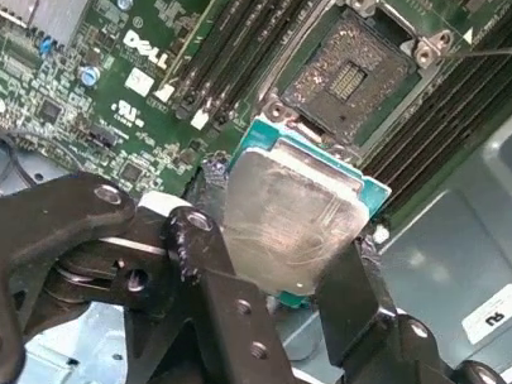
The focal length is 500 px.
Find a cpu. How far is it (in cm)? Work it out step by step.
Location: (288, 221)
Edges: (226, 180), (342, 248)
Span in the image = √((342 - 226)² + (248 - 180)²) = 134 px
Actual span ≈ 4.0 cm
Depth = focal length × actual span / span in the image = 500 × 4.0 / 134 = 14.9 cm
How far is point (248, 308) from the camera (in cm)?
8.7
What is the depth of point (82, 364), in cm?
29.9
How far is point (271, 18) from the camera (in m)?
0.260
